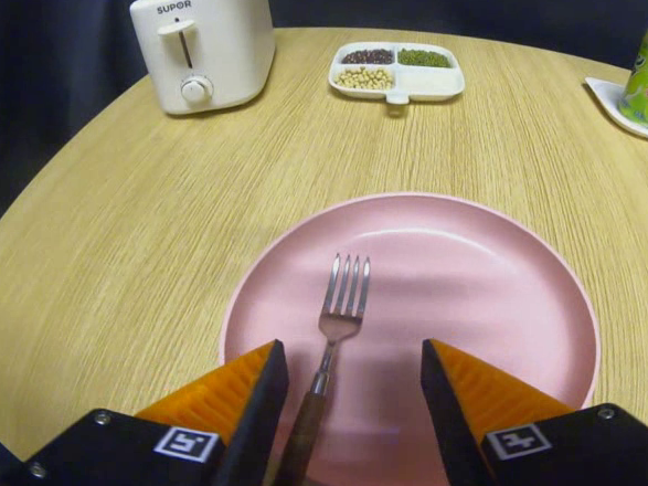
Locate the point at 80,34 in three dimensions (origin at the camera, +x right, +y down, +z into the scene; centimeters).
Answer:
(-58.6, -51.5, 55.0)

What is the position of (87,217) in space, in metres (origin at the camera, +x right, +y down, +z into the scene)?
(-0.219, -0.020, 0.283)

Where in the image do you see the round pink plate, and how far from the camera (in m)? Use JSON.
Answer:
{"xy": [478, 287], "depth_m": 0.204}

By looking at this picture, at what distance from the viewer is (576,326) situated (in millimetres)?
163

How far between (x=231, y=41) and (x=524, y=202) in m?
0.324

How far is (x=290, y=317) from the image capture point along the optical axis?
20.4cm

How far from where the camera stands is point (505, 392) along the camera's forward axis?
0.098 m

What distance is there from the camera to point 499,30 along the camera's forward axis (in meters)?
0.511

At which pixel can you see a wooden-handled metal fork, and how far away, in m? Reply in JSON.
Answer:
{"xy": [329, 355], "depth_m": 0.185}

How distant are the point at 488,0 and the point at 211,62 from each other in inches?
20.85

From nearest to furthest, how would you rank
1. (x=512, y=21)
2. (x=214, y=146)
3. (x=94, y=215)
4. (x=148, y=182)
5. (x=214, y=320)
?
(x=214, y=320) → (x=94, y=215) → (x=148, y=182) → (x=214, y=146) → (x=512, y=21)

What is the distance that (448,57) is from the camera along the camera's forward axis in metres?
0.400

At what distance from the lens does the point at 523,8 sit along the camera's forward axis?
447 mm

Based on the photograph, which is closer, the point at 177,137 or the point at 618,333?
the point at 618,333

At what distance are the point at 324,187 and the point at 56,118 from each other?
0.809 metres

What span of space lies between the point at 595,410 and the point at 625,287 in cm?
18.6

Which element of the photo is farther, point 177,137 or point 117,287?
point 177,137

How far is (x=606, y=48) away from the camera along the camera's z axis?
1.424 ft

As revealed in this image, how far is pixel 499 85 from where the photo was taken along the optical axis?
0.372m
